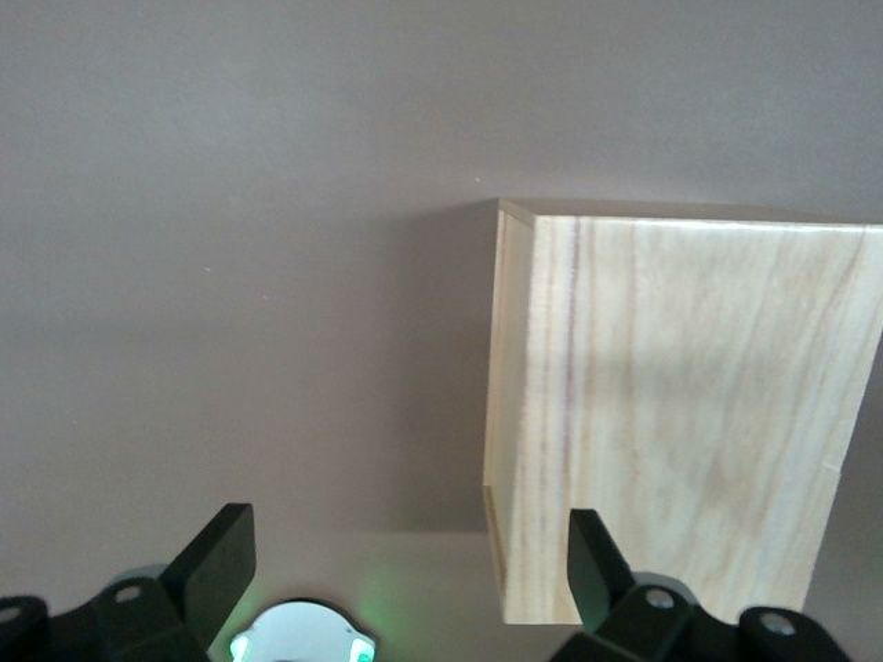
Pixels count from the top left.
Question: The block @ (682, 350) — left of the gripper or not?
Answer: No.

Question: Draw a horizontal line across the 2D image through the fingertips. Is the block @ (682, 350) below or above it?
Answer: Above.

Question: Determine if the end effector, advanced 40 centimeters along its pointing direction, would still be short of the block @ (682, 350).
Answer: No.

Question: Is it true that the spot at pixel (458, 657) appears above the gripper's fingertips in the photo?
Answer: No.

